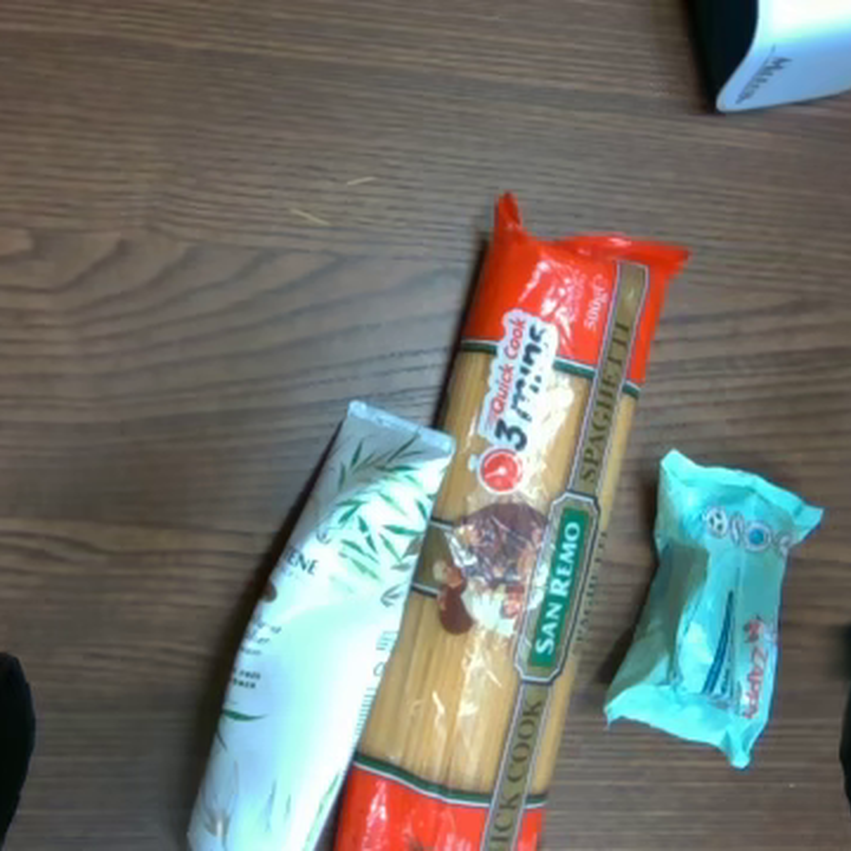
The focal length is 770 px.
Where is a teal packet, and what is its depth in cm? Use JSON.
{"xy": [693, 684], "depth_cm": 31.0}
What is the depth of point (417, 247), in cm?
35.2
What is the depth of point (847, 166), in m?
0.39
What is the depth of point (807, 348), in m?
0.38
